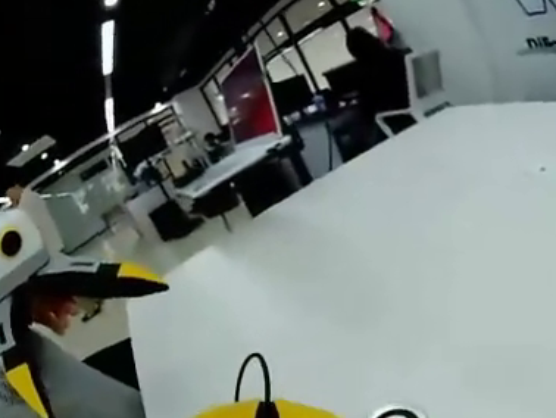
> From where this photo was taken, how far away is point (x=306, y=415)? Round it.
Close to 8 cm.
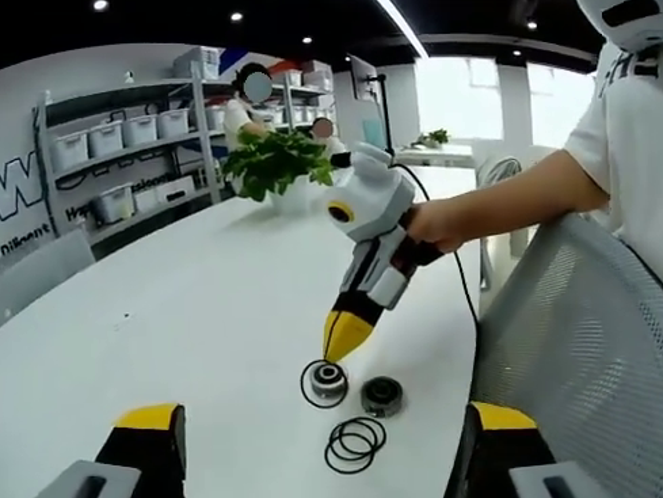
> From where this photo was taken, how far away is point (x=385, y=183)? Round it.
Close to 25 cm.
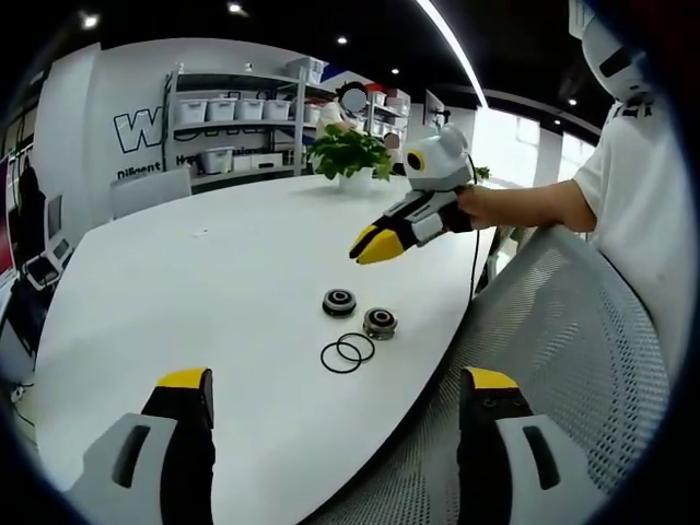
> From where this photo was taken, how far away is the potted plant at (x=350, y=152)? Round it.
Close to 85 cm.
